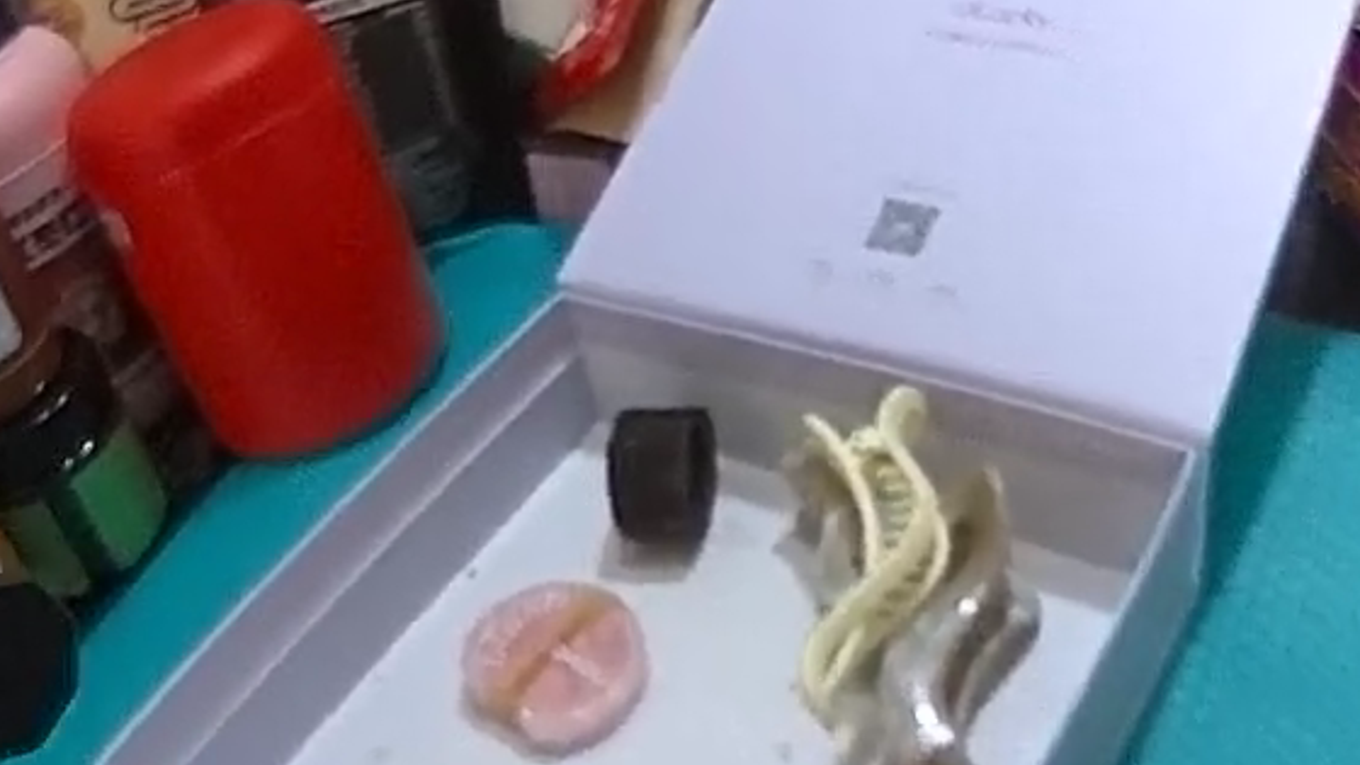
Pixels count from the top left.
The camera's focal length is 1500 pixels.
Sweeping your gaze down the frame from its upper edge, which would you notice first, the black roll at (666, 479) or the pink round disc at (562, 664)? the black roll
Which of the black roll at (666, 479) or the pink round disc at (562, 664) leaves more empty space between itself and the bottom of the image? the black roll
